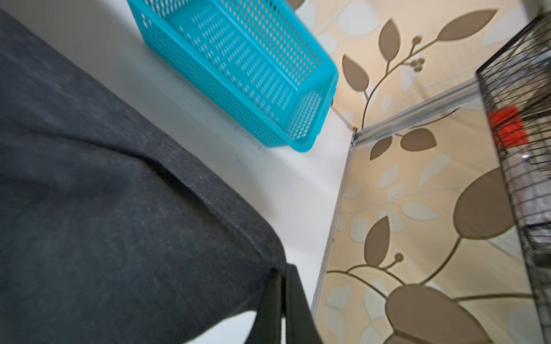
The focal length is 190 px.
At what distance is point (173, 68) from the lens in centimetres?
33.6

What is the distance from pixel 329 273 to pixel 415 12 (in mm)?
556

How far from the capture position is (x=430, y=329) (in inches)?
11.21

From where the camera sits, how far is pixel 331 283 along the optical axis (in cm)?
45.5

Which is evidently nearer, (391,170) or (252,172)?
(252,172)

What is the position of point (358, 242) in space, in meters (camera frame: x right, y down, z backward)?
(0.187, 0.167, -0.461)

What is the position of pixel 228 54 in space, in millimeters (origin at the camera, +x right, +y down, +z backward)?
(-109, -226, -410)

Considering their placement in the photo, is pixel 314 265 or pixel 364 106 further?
pixel 364 106

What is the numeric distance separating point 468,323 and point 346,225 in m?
0.271

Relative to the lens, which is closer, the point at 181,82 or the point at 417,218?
the point at 181,82

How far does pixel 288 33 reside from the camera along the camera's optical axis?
42.2 cm

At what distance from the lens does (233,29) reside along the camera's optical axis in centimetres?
43.2

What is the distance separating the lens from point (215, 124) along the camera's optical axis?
35.6cm

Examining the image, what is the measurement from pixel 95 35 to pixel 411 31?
56.1 centimetres

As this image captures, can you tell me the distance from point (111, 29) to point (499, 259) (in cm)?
64.9

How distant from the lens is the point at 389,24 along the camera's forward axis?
1.323 feet

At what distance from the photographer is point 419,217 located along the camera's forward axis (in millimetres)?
386
